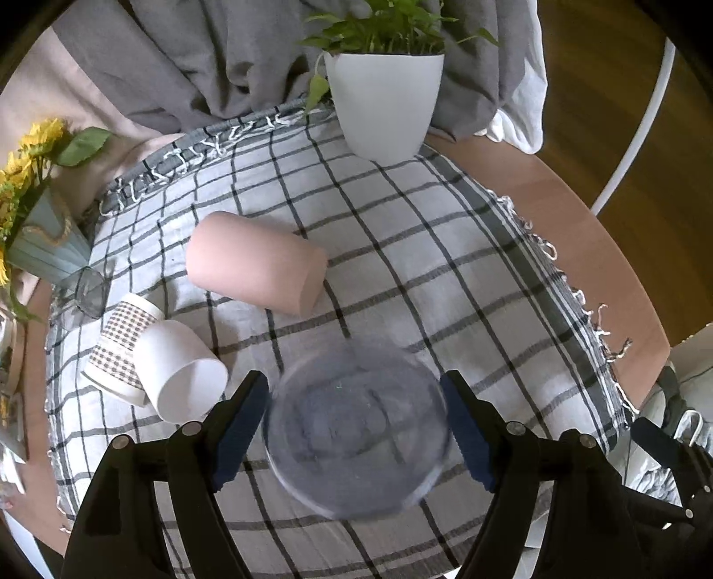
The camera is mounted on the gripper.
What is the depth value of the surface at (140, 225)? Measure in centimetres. 31.0
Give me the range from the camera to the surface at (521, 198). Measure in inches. 11.6
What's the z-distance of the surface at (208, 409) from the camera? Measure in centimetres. 19.6
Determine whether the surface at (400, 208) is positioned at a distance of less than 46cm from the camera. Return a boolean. True
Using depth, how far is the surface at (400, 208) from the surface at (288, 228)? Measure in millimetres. 122
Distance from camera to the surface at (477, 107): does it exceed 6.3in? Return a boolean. True
